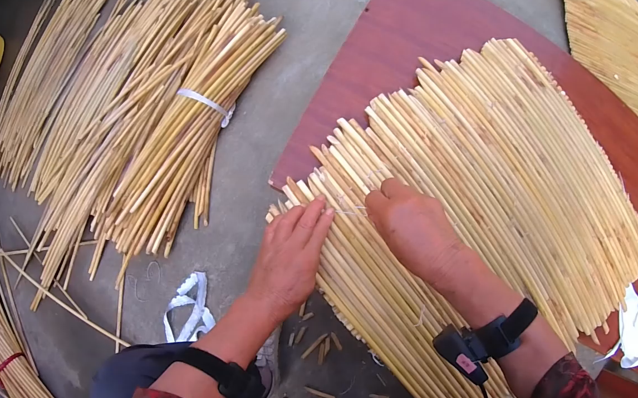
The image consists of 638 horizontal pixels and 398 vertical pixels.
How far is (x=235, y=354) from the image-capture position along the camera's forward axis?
11.98 inches

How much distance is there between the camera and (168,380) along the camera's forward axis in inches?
10.02

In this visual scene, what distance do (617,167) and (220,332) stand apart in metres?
0.650

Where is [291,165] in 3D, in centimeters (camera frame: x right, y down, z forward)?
(-3.6, -4.4, 45.5)

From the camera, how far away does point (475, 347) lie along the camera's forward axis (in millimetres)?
295

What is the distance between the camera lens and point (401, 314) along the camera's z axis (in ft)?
1.386

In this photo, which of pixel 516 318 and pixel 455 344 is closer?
pixel 516 318

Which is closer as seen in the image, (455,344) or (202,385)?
(202,385)

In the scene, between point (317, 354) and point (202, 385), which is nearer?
point (202, 385)

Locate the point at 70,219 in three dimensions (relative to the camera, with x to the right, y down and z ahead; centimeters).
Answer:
(-58.1, 3.1, 64.5)

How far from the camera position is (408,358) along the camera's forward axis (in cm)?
41.6

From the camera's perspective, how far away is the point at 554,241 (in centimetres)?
41.3

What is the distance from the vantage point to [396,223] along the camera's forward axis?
32.7 cm

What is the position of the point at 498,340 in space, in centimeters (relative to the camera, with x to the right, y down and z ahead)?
(16.8, 12.9, 26.9)

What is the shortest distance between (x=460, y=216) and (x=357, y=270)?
15.6 centimetres

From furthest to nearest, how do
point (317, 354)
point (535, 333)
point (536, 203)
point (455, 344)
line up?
point (317, 354)
point (536, 203)
point (455, 344)
point (535, 333)

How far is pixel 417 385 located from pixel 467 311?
196 millimetres

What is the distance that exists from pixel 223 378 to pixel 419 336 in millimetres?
266

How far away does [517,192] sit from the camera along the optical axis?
0.424 metres

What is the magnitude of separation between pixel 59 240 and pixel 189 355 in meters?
0.633

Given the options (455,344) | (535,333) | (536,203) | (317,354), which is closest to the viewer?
(535,333)

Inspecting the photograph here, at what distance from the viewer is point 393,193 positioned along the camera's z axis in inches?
13.99

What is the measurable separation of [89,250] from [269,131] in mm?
517
